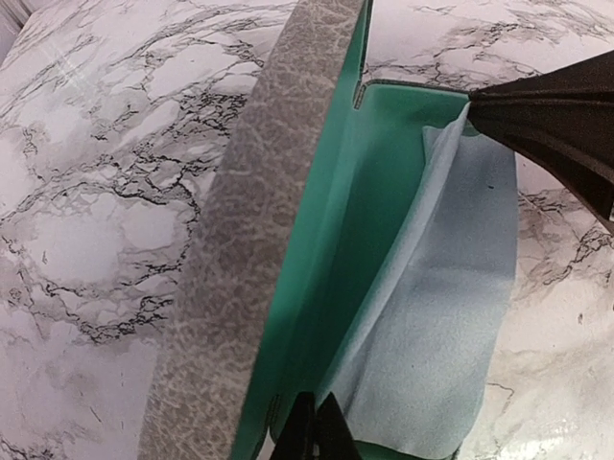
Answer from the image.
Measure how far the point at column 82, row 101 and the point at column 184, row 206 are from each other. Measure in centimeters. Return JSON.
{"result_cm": 13.3}
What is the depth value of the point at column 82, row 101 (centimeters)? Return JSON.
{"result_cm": 17.5}
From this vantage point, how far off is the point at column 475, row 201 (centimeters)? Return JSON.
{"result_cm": 12.7}
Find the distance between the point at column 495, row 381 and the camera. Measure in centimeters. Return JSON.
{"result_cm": 11.4}
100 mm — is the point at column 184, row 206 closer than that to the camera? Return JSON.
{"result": false}
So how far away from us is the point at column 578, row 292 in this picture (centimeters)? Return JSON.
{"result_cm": 12.1}
